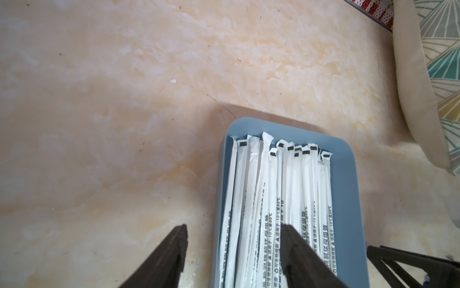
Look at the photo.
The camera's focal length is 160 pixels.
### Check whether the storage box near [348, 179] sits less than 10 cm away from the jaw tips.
No

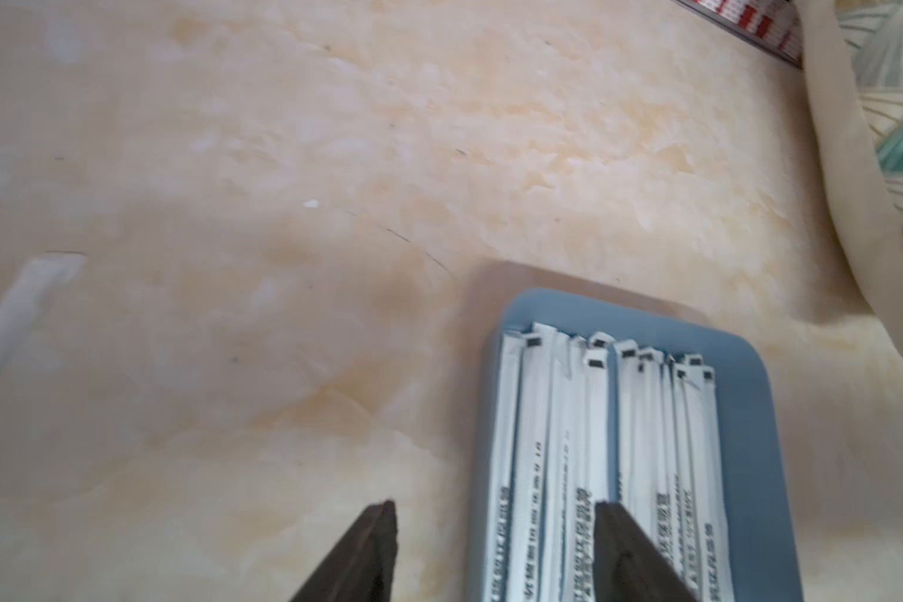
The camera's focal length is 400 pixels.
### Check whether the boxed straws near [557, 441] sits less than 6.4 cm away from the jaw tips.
No

